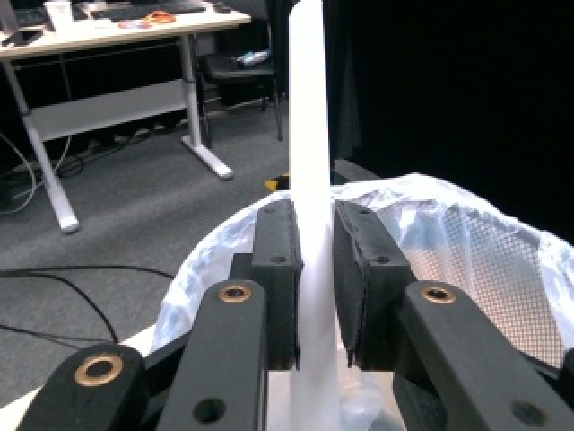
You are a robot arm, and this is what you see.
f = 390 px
What is the Euclidean distance between point (252,140) and the thin white stick located at (311,135)? -> Estimated: 2.25 metres.
More than 1.8 metres between the camera and point (45,275)? -> no
What distance separates point (119,148) from the camera? -> Looks like 2.21 metres.
Would you say the thin white stick located at (311,135) or point (182,87) is farther from the camera? -> Farther: point (182,87)
Estimate depth: point (252,140). -> Maybe 2.32 metres.
What's the camera's distance to point (63,349)? -> Depth: 1.19 metres.
Estimate depth: point (9,243). -> 1.55 metres, roughly.
